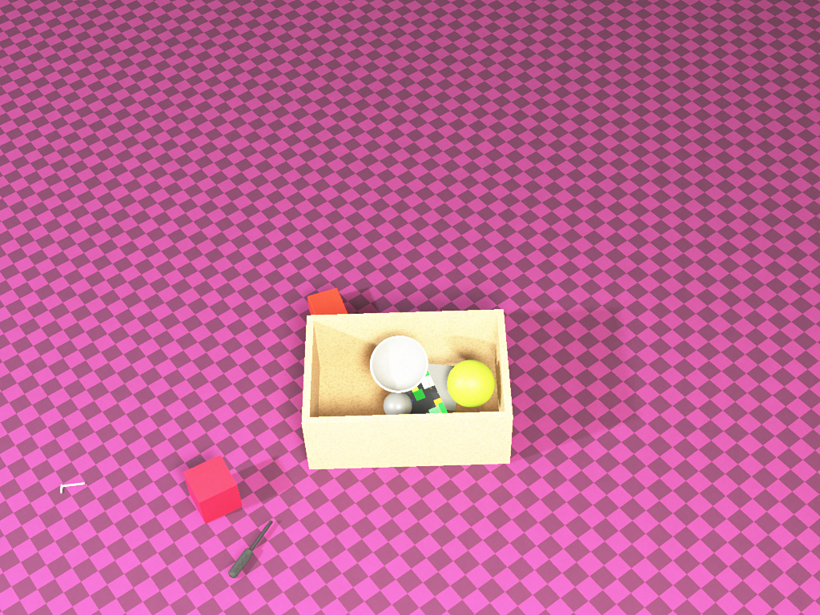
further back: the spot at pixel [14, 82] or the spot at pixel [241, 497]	the spot at pixel [14, 82]
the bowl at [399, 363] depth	1.82 meters
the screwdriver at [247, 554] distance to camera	1.71 meters
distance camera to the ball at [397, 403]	1.77 meters
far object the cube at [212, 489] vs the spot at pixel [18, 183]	the spot at pixel [18, 183]
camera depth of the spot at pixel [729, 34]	2.45 meters
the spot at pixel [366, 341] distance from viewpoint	1.88 meters
